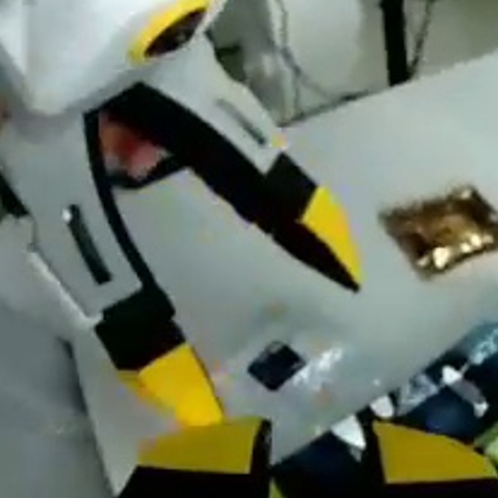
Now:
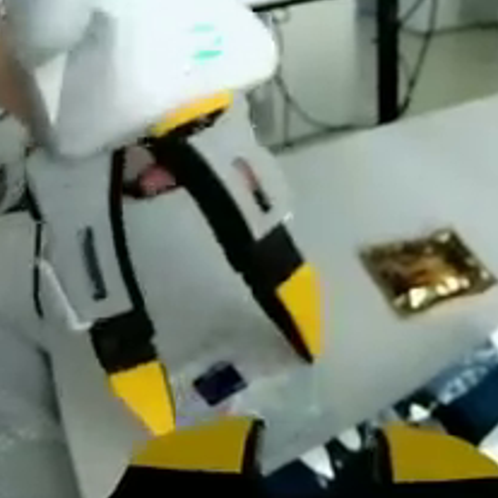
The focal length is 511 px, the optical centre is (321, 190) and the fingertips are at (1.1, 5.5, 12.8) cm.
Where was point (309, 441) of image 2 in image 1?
[342, 410]
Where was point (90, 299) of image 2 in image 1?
[92, 285]
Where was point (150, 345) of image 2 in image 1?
[172, 324]
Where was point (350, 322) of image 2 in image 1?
[375, 285]
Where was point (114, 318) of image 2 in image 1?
[124, 302]
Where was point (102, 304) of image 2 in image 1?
[107, 288]
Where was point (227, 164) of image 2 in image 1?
[211, 106]
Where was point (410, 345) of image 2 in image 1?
[437, 305]
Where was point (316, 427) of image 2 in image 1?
[349, 393]
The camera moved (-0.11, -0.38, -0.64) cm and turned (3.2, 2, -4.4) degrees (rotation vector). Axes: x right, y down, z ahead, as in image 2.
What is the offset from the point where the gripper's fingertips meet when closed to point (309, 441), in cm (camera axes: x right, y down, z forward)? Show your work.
Same point in image 1: (342, 410)
Lens distortion: too large to triangulate
Estimated depth ≈ 19.8 cm
Right of the camera ≈ -0.5 cm
Down from the camera ≈ 10.6 cm
From the fingertips = (right, down, depth) - fingertips = (-0.5, 10.6, 19.8) - (1.1, 5.5, 12.8) = (-1.6, 5.1, 7.0) cm
Would closing now pinch that exact spot? no
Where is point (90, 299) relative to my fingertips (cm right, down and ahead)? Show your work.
Same point in image 1: (92, 285)
Lens distortion: too large to triangulate
Estimated depth ≈ 17.0 cm
Right of the camera ≈ -8.4 cm
Down from the camera ≈ 4.0 cm
From the fingertips = (right, down, depth) - fingertips = (-8.4, 4.0, 17.0) - (1.1, 5.5, 12.8) = (-9.5, -1.5, 4.2) cm
Would closing now pinch that exact spot? no
